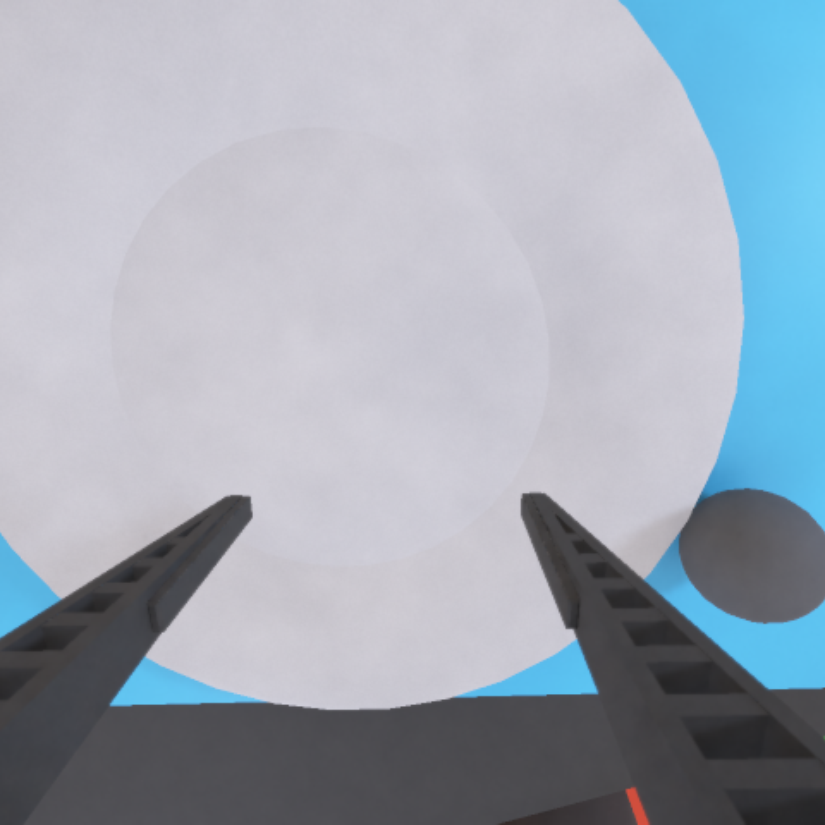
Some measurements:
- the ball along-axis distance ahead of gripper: 27 mm
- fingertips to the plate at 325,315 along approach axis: 66 mm
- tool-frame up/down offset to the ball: Down: 30 mm
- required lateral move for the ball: Right
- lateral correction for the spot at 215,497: Left
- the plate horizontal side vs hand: Left
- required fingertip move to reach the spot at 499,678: Right: 36 mm, then down: 97 mm, then forward: 51 mm
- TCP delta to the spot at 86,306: Left: 106 mm, then up: 41 mm, then forward: 66 mm
